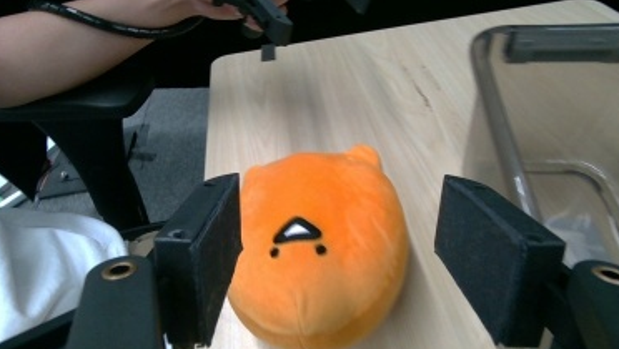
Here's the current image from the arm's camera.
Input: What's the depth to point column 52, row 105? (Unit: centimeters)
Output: 39.9cm, roughly.
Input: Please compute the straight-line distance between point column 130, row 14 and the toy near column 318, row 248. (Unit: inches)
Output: It comes to 13.3in.
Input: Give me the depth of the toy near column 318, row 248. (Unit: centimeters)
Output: It's 19.9cm away.
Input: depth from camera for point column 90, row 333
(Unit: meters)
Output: The camera is 0.050m from point column 90, row 333.
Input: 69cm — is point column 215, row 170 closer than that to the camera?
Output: Yes.
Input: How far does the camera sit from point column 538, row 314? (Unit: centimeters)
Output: I'd estimate 7.2cm.
